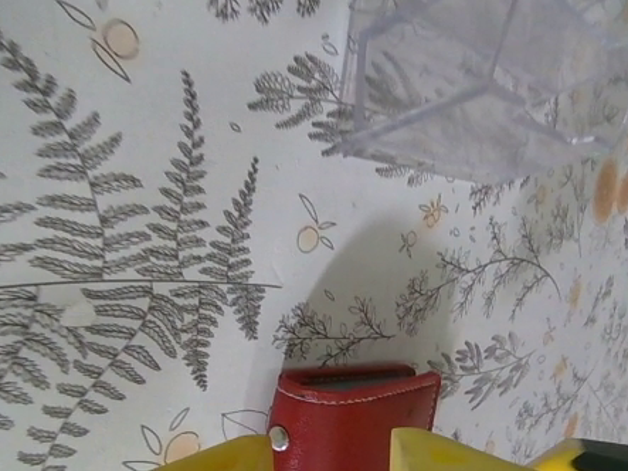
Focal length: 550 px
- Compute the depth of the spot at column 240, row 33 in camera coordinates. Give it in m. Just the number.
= 0.136
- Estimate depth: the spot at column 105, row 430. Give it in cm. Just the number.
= 12.6
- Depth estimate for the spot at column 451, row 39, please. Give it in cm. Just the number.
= 19.5
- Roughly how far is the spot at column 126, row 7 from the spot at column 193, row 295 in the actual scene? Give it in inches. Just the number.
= 2.6
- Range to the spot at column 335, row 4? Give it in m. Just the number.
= 0.156
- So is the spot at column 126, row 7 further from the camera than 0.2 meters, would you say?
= no
